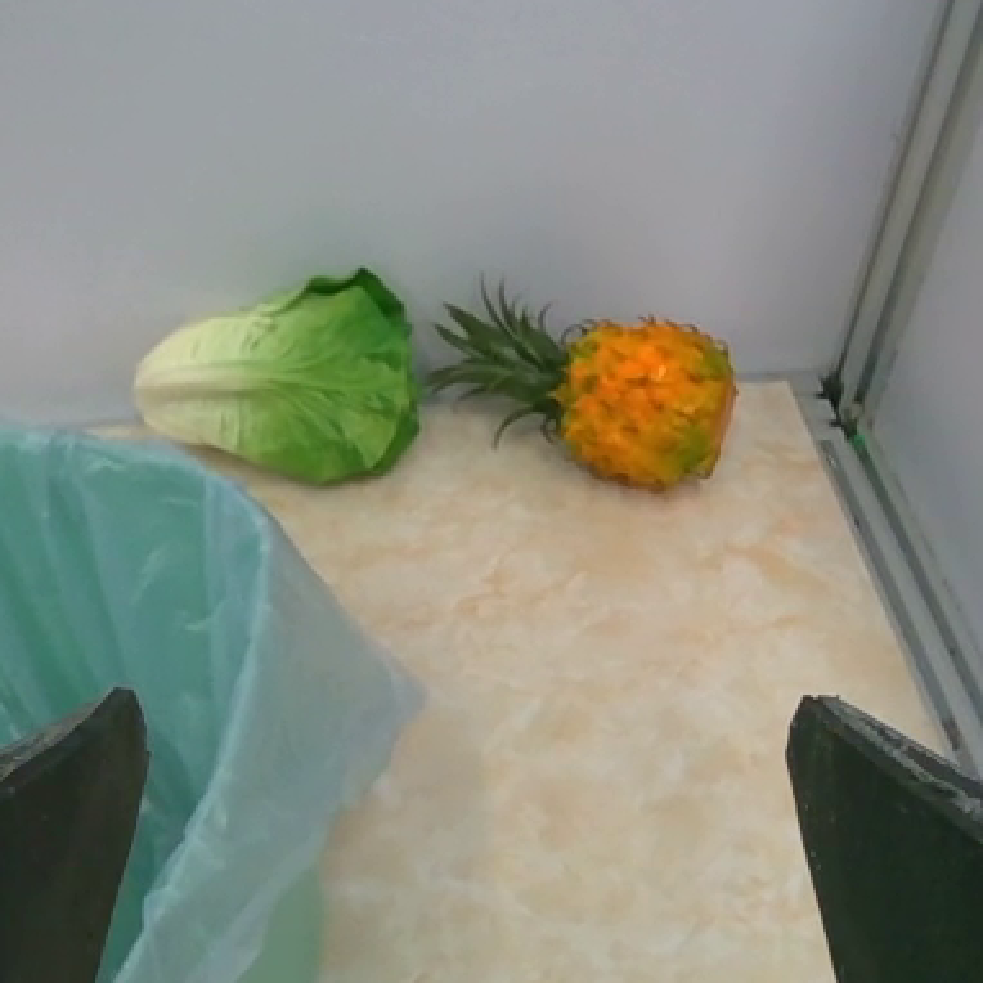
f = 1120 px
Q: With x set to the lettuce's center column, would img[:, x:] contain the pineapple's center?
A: Yes
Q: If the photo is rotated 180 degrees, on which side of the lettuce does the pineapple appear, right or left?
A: Left
